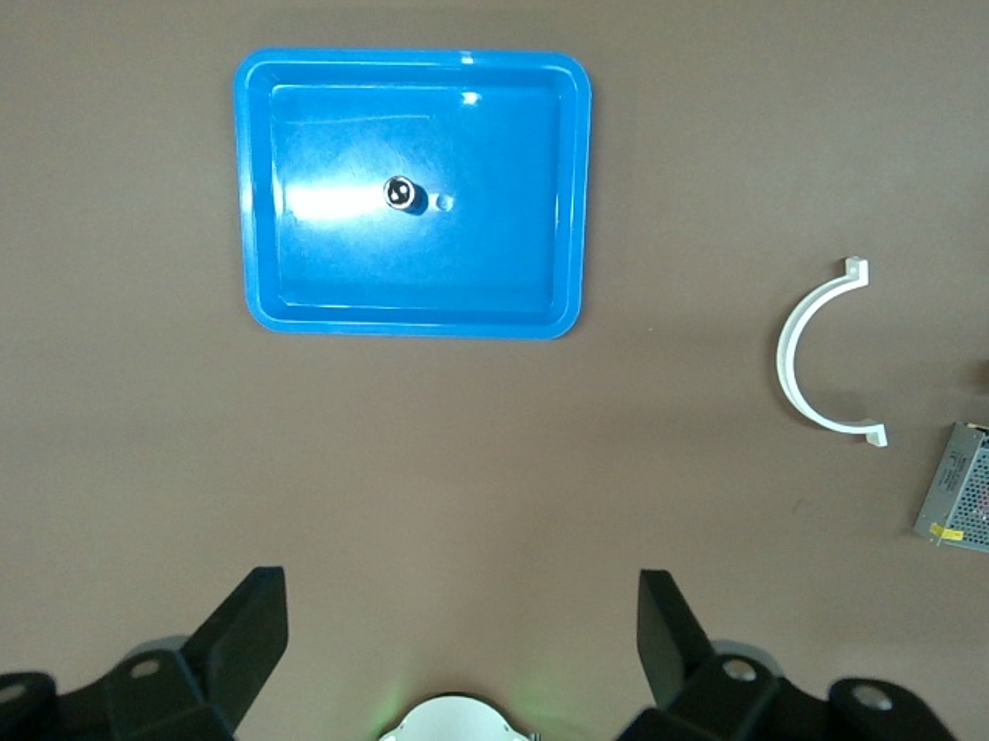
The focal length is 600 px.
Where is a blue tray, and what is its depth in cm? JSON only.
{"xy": [413, 181], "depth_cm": 59.2}
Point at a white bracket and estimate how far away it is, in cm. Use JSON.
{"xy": [856, 266], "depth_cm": 58.2}
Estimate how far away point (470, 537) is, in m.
0.670
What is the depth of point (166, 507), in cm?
66.8
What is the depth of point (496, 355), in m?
0.627
